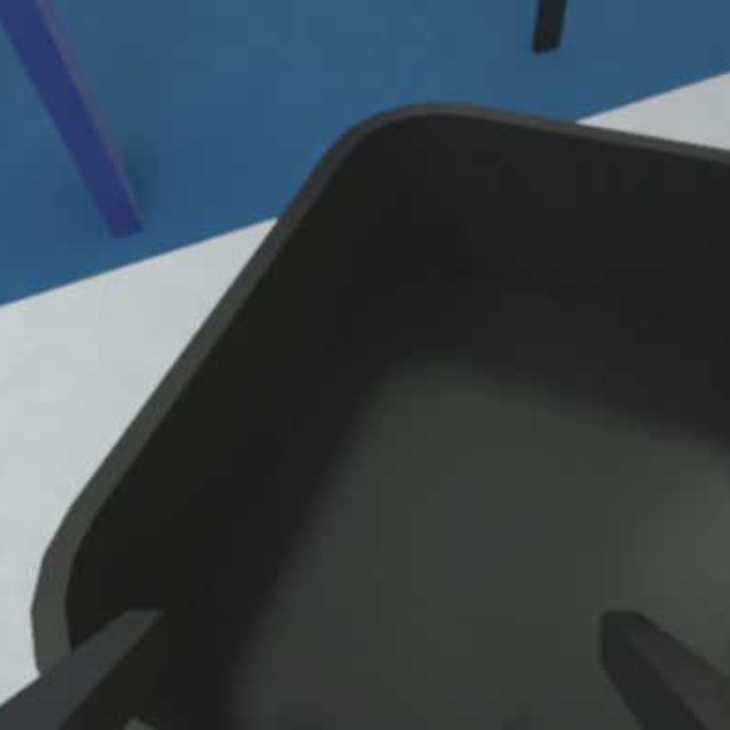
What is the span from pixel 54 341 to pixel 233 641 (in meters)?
0.167

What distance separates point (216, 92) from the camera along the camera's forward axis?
1.994 meters

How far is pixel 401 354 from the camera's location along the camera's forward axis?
271 mm

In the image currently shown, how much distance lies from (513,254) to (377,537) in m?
0.134

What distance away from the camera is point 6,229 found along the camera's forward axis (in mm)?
1679

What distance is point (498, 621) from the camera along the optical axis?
202mm

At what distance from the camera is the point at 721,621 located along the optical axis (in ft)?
0.644

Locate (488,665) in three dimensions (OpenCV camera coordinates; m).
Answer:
(0.039, 0.095, 0.194)

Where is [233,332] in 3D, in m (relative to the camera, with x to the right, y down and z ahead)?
(-0.038, -0.009, 0.187)

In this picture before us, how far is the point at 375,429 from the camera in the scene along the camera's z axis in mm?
250

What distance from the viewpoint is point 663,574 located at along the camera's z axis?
207 mm

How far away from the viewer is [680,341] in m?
0.264

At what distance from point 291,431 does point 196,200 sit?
1566mm

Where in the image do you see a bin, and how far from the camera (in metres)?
(501,488), 0.230 metres

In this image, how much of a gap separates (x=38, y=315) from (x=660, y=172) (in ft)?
0.895
